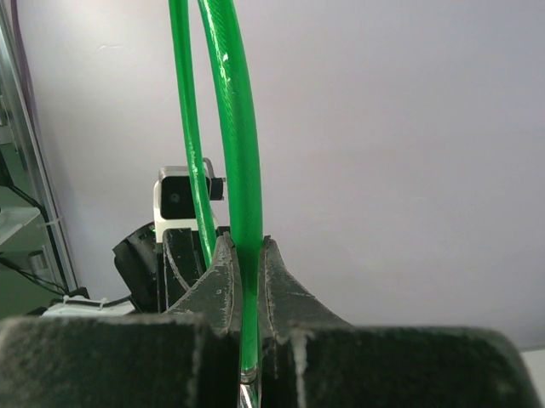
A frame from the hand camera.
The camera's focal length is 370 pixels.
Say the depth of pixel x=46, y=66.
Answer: 61.1 centimeters
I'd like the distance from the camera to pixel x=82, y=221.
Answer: 69.4 centimeters
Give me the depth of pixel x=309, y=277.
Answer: 75.5 centimeters
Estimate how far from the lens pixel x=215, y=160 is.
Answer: 67.0 centimeters
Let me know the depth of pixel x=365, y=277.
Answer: 76.2 centimeters
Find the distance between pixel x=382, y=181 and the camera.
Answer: 70.8 centimeters
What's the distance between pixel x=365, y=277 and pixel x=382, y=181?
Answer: 20.2 centimeters
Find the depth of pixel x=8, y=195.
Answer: 67.7 centimeters
